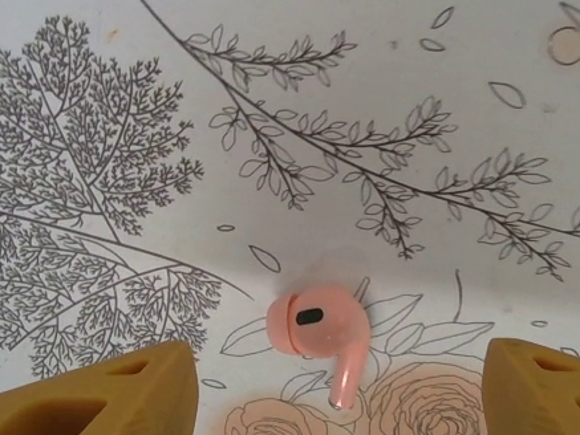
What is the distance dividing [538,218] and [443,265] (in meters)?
0.022

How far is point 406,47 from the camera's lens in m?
0.099

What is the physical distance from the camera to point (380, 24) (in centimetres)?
9.9

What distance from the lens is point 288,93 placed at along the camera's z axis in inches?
4.22

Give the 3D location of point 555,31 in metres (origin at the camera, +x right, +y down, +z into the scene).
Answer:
(0.051, -0.036, 0.093)

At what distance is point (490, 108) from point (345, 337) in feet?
0.193

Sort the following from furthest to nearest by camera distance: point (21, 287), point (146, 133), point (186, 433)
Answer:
1. point (21, 287)
2. point (146, 133)
3. point (186, 433)

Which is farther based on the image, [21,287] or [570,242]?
[21,287]

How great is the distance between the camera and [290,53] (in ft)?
0.342

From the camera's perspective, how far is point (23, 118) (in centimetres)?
12.1

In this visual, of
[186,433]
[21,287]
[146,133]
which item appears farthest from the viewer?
[21,287]

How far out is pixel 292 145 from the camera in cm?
11.1

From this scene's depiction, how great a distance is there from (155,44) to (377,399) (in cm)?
9.6

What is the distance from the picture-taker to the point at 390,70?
102 millimetres

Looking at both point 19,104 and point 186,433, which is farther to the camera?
point 19,104

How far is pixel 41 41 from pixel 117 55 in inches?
0.67

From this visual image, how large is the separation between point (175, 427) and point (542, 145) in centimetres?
8.5

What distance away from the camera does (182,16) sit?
0.348 feet

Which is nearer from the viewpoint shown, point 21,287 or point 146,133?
point 146,133

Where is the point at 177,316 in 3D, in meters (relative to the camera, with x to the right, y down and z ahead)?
(-0.027, 0.024, 0.131)

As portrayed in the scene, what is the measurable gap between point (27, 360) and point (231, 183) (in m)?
0.075

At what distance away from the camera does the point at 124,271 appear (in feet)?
0.424

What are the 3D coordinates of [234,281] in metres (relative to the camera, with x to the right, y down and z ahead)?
(-0.013, 0.015, 0.125)
